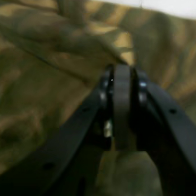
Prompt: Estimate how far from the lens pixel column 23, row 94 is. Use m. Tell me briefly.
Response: The camera is separated from pixel column 23, row 94 by 0.179 m.

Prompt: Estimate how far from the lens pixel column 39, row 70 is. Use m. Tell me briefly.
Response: The camera is separated from pixel column 39, row 70 by 0.176 m.

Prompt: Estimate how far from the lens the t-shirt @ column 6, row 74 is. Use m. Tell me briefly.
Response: The camera is separated from the t-shirt @ column 6, row 74 by 0.183 m.

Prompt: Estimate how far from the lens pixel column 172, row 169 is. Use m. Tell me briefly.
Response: The camera is separated from pixel column 172, row 169 by 0.068 m.

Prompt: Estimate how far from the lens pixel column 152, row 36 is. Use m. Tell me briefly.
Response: The camera is separated from pixel column 152, row 36 by 0.149 m.

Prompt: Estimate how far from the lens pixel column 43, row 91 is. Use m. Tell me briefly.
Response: The camera is separated from pixel column 43, row 91 by 0.175 m.

